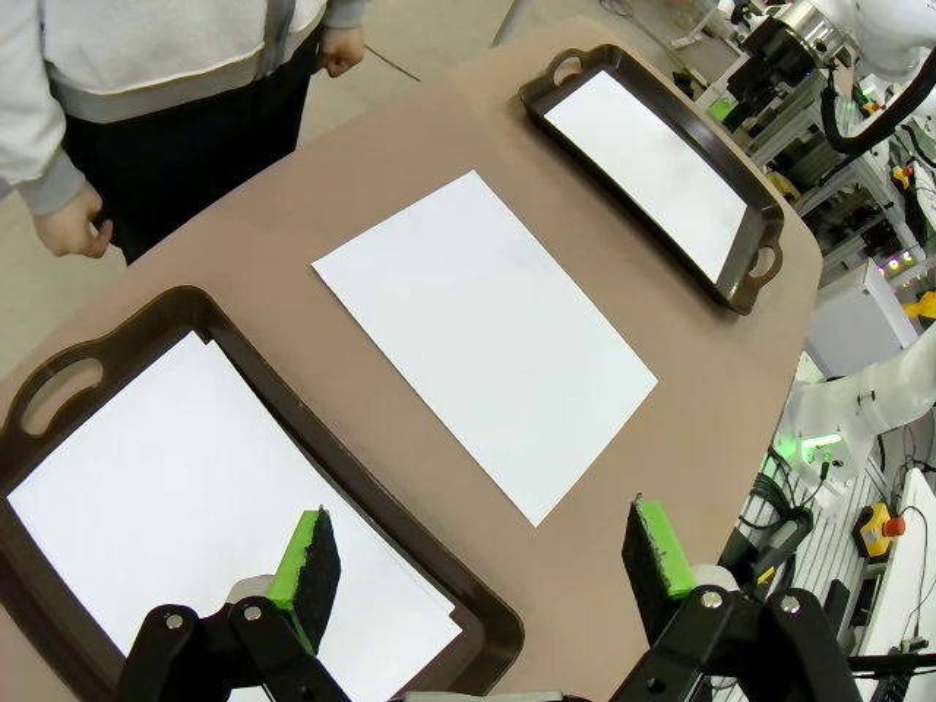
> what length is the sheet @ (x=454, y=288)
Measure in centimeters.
29
